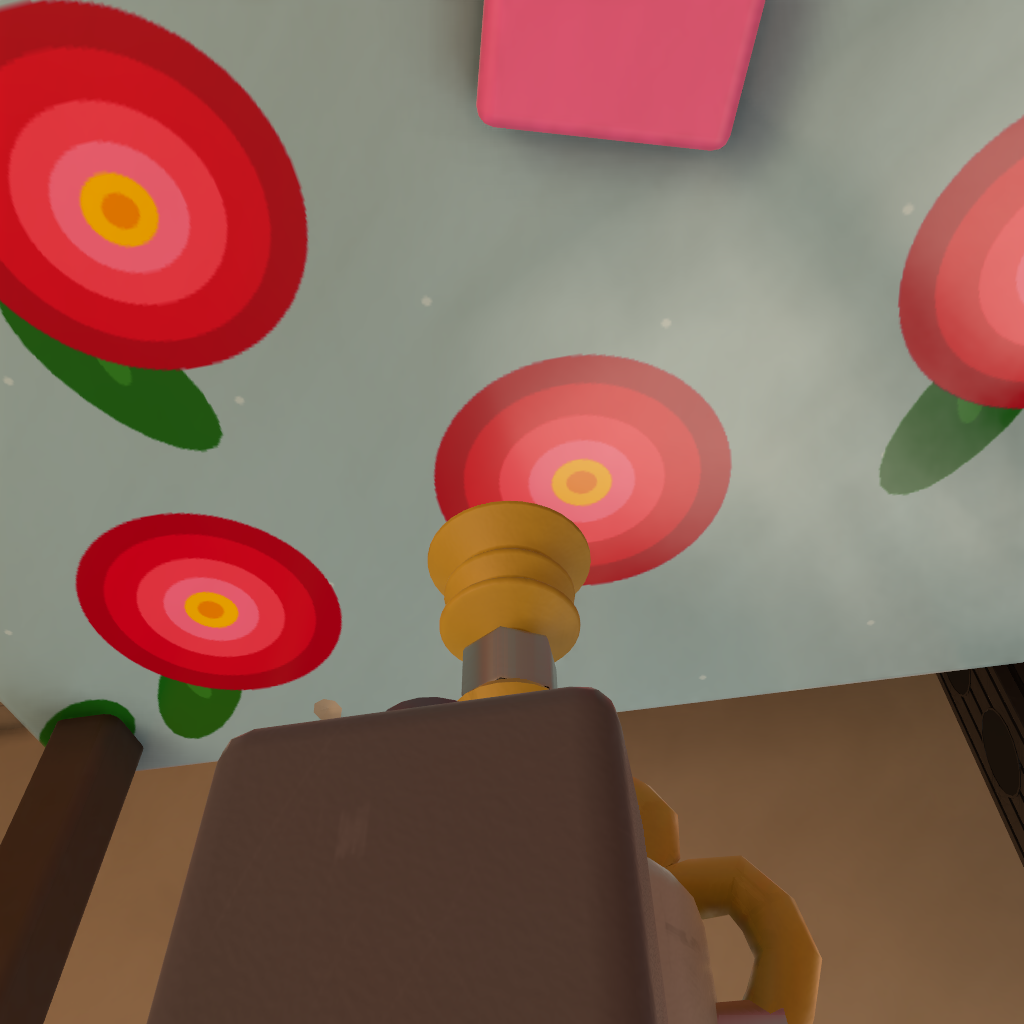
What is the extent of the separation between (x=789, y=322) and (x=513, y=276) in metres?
0.148

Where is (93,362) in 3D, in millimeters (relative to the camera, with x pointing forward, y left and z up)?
(481, 228, 82)

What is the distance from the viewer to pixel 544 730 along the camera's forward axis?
6.3 centimetres

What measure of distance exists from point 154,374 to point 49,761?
35.4 cm

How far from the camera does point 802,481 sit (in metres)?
0.536

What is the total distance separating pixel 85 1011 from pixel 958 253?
5.495 feet

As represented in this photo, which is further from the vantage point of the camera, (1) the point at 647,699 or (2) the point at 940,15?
(1) the point at 647,699

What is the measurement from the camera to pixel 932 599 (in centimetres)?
60.5

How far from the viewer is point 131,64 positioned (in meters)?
0.383

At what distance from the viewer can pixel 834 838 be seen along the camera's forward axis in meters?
1.417

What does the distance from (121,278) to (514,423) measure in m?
0.219

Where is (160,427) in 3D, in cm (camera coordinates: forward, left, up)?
(51.0, 20.3, 4.9)

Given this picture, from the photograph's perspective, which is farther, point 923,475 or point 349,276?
point 923,475

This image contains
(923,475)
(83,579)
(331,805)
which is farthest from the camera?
(83,579)

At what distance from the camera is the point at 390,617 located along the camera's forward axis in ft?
2.025

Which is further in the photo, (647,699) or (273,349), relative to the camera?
(647,699)

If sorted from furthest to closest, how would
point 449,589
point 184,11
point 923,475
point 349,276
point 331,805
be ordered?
point 923,475 > point 349,276 > point 184,11 > point 449,589 > point 331,805

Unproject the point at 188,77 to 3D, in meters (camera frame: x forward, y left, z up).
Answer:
(0.386, 0.141, 0.190)

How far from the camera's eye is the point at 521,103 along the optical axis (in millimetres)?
365

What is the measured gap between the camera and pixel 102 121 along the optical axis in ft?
1.306

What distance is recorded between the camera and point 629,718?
1.664m

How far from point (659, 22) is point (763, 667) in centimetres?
45.3

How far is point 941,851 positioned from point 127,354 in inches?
54.68
